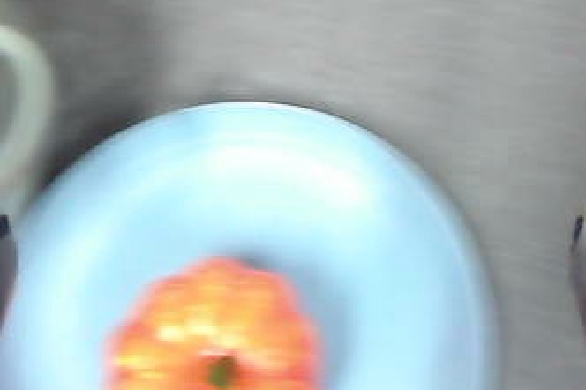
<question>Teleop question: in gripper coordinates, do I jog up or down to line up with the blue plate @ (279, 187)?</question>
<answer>In the end effector's frame, pointing straight at the blue plate @ (279, 187) requires the gripper to move down.</answer>
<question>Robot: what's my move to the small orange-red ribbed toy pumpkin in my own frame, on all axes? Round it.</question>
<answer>Should be 3 cm left, 12 cm down and 11 cm forward.</answer>
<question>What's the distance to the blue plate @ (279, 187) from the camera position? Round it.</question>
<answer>Close to 36 cm.</answer>
